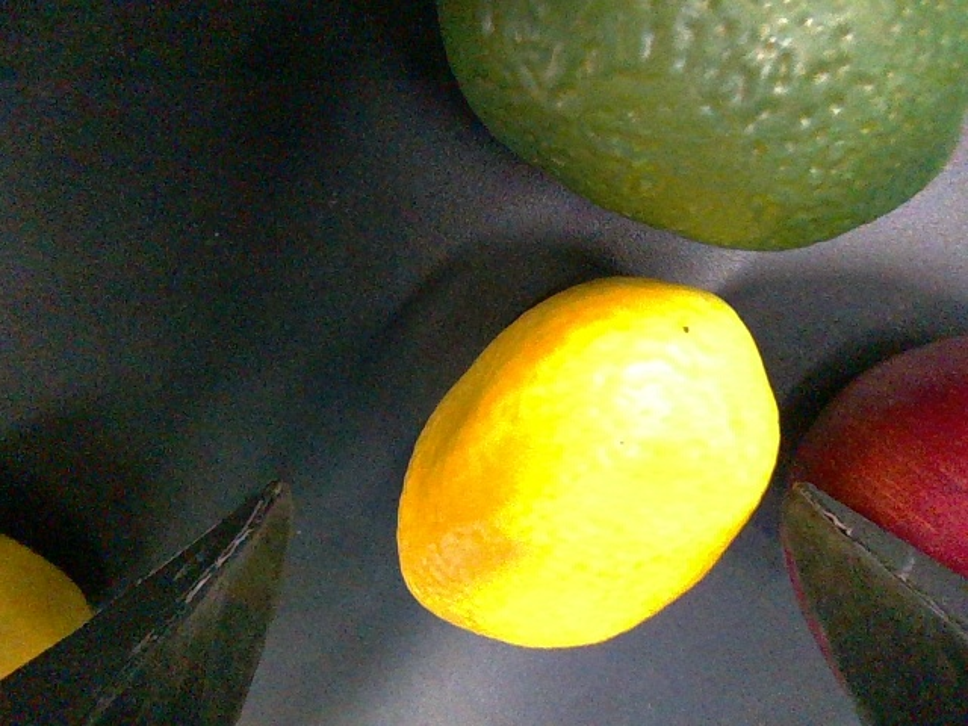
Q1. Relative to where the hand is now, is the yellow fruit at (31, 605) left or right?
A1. Left

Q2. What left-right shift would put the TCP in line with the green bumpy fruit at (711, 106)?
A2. 0.8 in right

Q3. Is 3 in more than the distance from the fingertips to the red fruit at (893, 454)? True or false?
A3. True

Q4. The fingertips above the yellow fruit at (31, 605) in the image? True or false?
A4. True

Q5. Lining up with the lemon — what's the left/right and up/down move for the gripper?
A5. 0.3 in right / 0.4 in up

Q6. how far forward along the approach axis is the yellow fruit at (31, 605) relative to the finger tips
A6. 0.6 in

